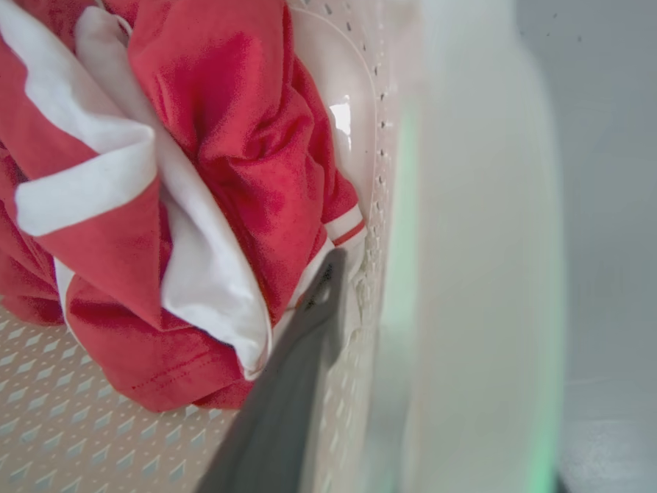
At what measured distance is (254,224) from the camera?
18.8 cm

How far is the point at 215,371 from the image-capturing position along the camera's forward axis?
20.8 centimetres

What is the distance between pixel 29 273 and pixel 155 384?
0.10m

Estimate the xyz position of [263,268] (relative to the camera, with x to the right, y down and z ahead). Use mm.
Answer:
(-33, 11, 193)

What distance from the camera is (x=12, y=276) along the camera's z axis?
0.23 meters

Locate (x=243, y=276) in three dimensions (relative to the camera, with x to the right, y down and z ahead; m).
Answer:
(-0.037, 0.013, 0.166)

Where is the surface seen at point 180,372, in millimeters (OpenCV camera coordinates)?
(-79, 68, 207)

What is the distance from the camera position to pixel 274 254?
0.19m

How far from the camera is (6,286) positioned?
0.23 metres

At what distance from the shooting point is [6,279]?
22.8 cm

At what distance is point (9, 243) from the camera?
0.21 meters

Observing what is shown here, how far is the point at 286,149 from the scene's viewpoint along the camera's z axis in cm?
17.6

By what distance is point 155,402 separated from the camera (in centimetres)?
21.0
